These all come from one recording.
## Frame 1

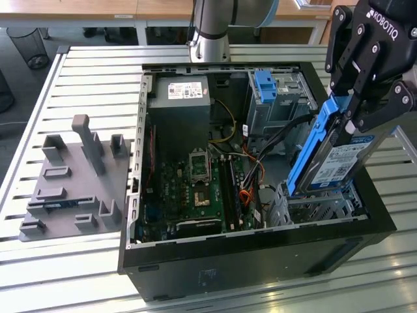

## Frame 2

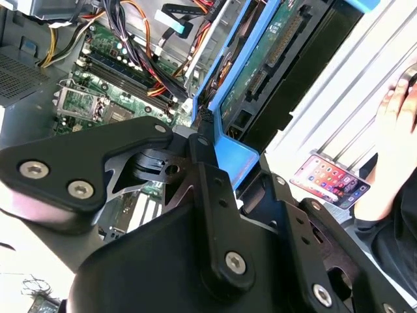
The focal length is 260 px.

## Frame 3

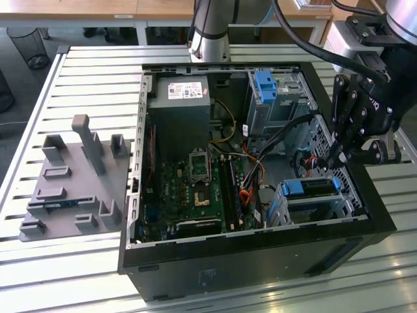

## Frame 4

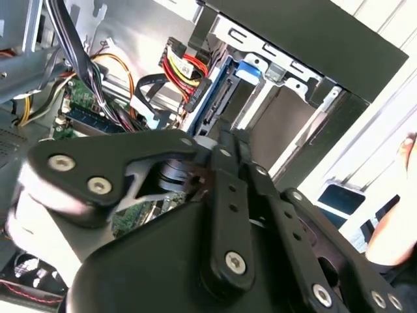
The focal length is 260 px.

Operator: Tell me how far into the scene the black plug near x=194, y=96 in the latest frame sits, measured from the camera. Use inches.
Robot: Approx. 6.5 inches
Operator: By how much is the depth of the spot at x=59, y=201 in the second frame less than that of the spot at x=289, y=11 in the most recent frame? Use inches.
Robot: 3.5 inches
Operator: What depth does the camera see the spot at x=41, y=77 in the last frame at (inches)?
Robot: Approx. 10.0 inches
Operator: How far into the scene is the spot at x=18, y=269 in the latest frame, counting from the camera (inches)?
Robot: Approx. 13.1 inches
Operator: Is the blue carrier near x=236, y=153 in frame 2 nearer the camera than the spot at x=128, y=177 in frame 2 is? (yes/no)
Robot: No
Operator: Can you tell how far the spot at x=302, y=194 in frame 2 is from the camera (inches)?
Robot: Approx. 21.0 inches
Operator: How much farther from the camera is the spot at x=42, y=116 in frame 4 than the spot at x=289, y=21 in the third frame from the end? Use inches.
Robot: 10.0 inches
